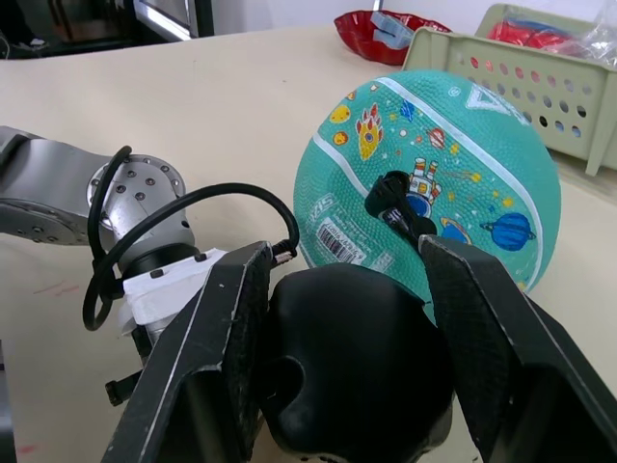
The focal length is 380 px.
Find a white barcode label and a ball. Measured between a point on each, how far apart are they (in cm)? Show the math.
White barcode label: pixel (333, 238), depth ≈ 23.2 cm
Ball: pixel (476, 161), depth ≈ 20.6 cm
Gap across the image ≈ 8.8 cm
Depth gap = 23.2 - 20.6 = 2.6 cm
Distance = sqrt(gap across the image^2 + depth gap^2) = sqrt(8.8^2 + 2.6^2) = 9.2 cm
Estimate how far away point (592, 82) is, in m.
0.399
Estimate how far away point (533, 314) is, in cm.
6.2
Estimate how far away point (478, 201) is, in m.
0.205
